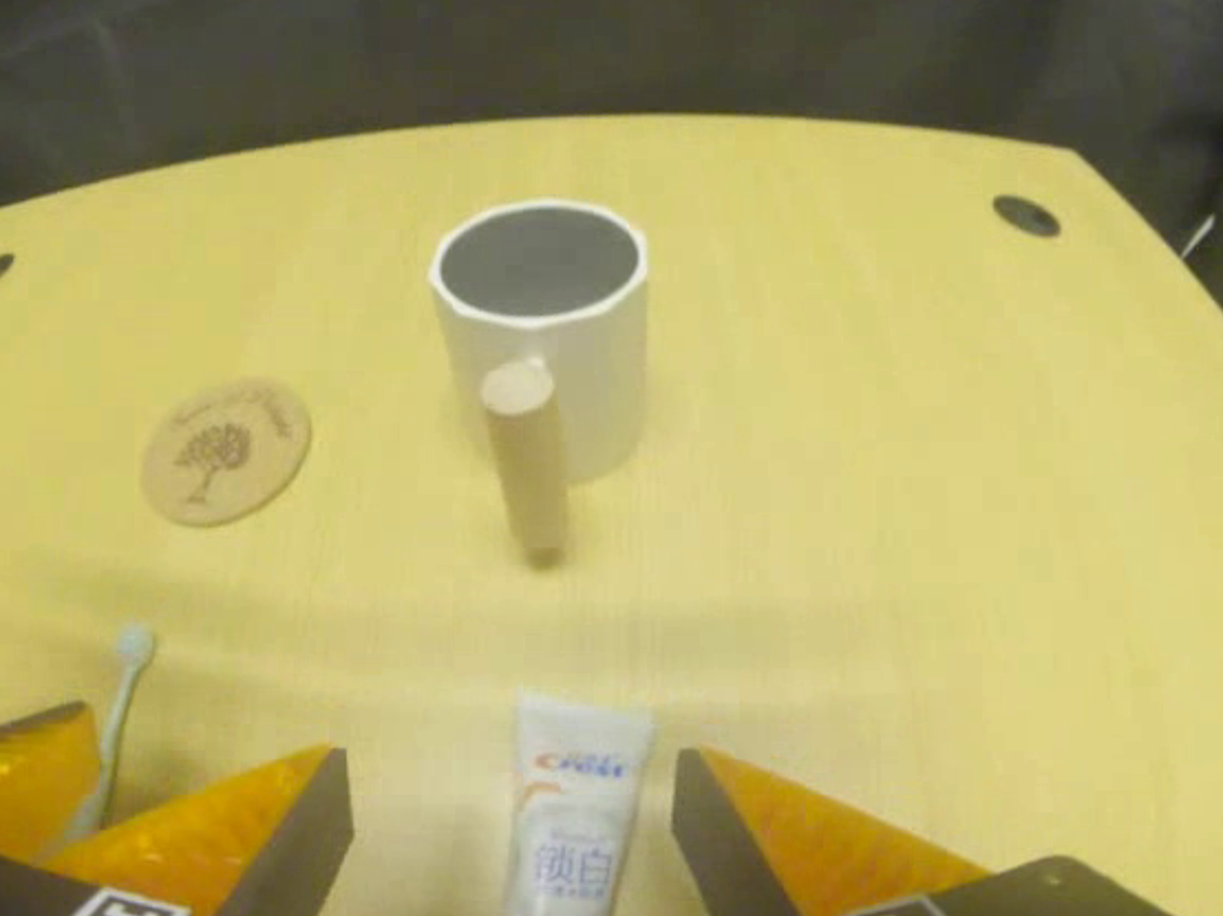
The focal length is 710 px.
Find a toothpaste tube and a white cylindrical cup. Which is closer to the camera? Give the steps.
Toothpaste tube: pixel (577, 740), depth ≈ 20.3 cm
White cylindrical cup: pixel (537, 277), depth ≈ 28.2 cm
Comparison: 20.3 < 28.2
Closer: toothpaste tube
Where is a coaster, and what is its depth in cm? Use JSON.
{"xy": [224, 460], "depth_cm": 31.7}
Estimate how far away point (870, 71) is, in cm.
48.9
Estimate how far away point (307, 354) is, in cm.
36.7
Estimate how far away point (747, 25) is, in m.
0.48
